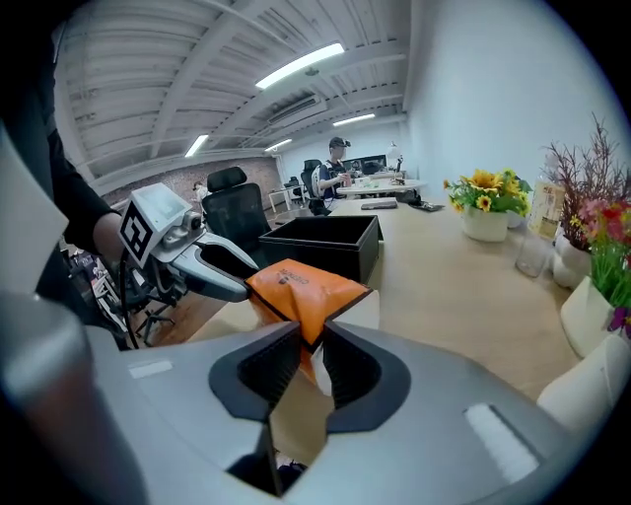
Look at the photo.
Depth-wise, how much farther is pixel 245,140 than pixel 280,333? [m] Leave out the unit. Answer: 3.99
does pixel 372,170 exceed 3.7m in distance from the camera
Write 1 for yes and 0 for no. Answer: 1
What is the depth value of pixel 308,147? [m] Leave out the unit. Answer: 4.72
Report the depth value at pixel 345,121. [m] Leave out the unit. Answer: 3.56
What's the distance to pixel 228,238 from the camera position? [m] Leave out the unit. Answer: 1.18
